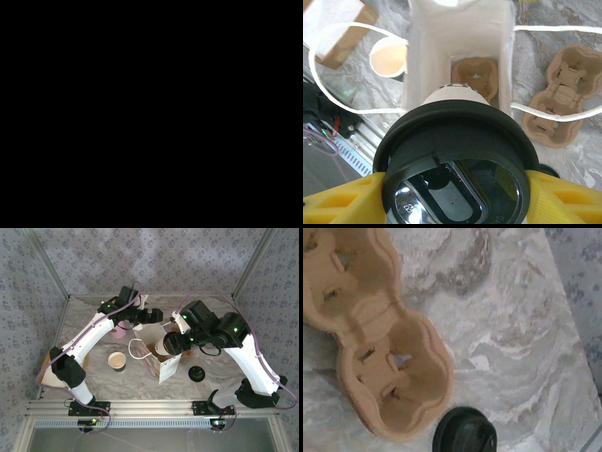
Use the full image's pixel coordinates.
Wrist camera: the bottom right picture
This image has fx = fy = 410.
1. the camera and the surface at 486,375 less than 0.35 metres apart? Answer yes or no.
No
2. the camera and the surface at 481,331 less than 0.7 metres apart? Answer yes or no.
Yes
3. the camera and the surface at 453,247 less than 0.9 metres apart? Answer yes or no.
Yes
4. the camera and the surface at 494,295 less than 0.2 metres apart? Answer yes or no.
No
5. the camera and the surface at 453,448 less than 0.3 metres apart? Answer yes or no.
No
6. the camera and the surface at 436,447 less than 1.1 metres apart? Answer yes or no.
Yes
